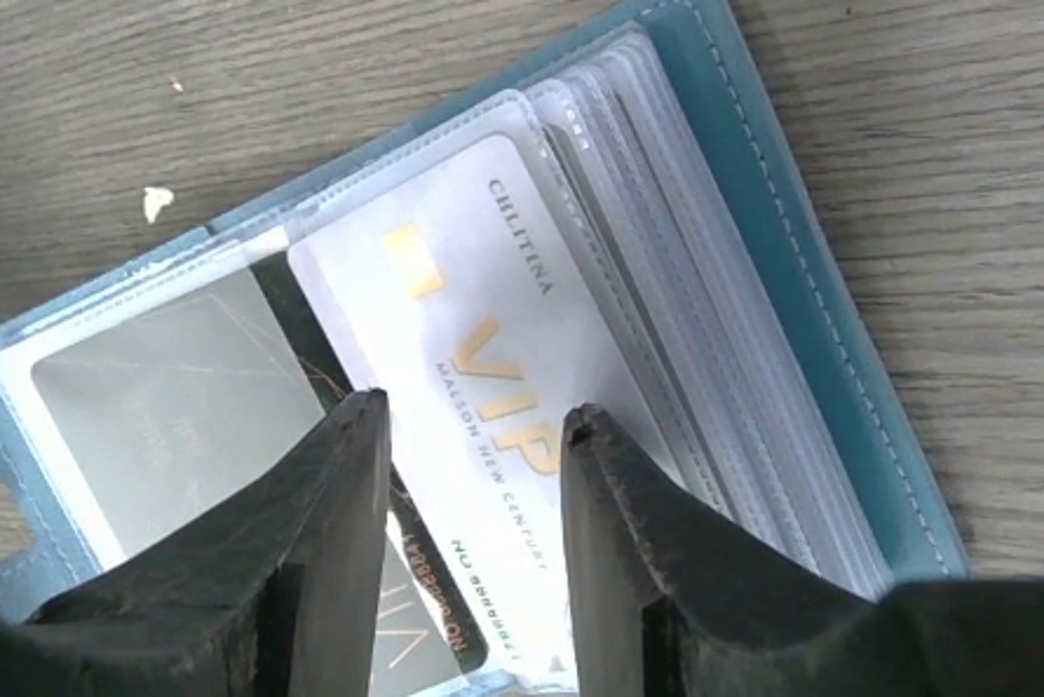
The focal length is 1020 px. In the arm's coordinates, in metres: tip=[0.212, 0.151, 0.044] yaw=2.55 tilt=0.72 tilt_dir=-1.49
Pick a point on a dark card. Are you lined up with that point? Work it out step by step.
Dark card: pixel (430, 576)
Where the gripper would land if lowered vertically: (504, 398)
Gap right in the picture ≈ -0.015 m
Gap up in the picture ≈ -0.037 m
Picture right, in the arm's axes = (cos(yaw), sin(yaw)) = (cos(2.55), sin(2.55)) = (-0.830, 0.558)
Picture up, in the arm's axes = (-sin(yaw), cos(yaw)) = (-0.558, -0.830)
Move = gap right × picture right + gap up × picture up = -0.015 × (-0.830, 0.558) + (-0.037) × (-0.558, -0.830) = (0.033, 0.022) m
New position = tip + move = (0.212, 0.151) + (0.033, 0.022) = (0.245, 0.173) m
Length of the move = √(0.033² + 0.022²) = 0.040 m
Lined up (within 0.02 m)? 0.040 ≥ 0.02, so no
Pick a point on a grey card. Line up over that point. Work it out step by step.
Grey card: pixel (156, 407)
Where the gripper would land if lowered vertically: (504, 398)
Gap right in the picture ≈ -0.064 m
Gap up in the picture ≈ -0.010 m
Picture right, in the arm's axes = (cos(yaw), sin(yaw)) = (cos(2.55), sin(2.55)) = (-0.830, 0.558)
Picture up, in the arm's axes = (-sin(yaw), cos(yaw)) = (-0.558, -0.830)
Move = gap right × picture right + gap up × picture up = -0.064 × (-0.830, 0.558) + (-0.010) × (-0.558, -0.830) = (0.059, -0.027) m
New position = tip + move = (0.212, 0.151) + (0.059, -0.027) = (0.271, 0.124) m
Length of the move = √(0.059² + (-0.027)²) = 0.065 m
Already lined up (within 0.02 m)? 0.065 ≥ 0.02, so no
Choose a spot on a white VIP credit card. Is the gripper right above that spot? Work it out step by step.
White VIP credit card: pixel (484, 313)
Where the gripper would land if lowered vertically: (504, 398)
Gap right in the picture ≈ -0.004 m
Gap up in the picture ≈ 0.013 m
Picture right, in the arm's axes = (cos(yaw), sin(yaw)) = (cos(2.55), sin(2.55)) = (-0.830, 0.558)
Picture up, in the arm's axes = (-sin(yaw), cos(yaw)) = (-0.558, -0.830)
Move = gap right × picture right + gap up × picture up = -0.004 × (-0.830, 0.558) + 0.013 × (-0.558, -0.830) = (-0.004, -0.013) m
New position = tip + move = (0.212, 0.151) + (-0.004, -0.013) = (0.208, 0.138) m
Length of the move = √((-0.004)² + (-0.013)²) = 0.014 m
Lined up (within 0.02 m)? 0.014 < 0.02, so yes
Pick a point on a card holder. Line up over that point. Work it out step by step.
Card holder: pixel (780, 177)
Where the gripper would land if lowered vertically: (504, 398)
Gap right in the picture ≈ 0.033 m
Gap up in the picture ≈ 0.035 m
Picture right, in the arm's axes = (cos(yaw), sin(yaw)) = (cos(2.55), sin(2.55)) = (-0.830, 0.558)
Picture up, in the arm's axes = (-sin(yaw), cos(yaw)) = (-0.558, -0.830)
Move = gap right × picture right + gap up × picture up = 0.033 × (-0.830, 0.558) + 0.035 × (-0.558, -0.830) = (-0.047, -0.011) m
New position = tip + move = (0.212, 0.151) + (-0.047, -0.011) = (0.165, 0.140) m
Length of the move = √((-0.047)² + (-0.011)²) = 0.048 m
Already lined up (within 0.02 m)? 0.048 ≥ 0.02, so no
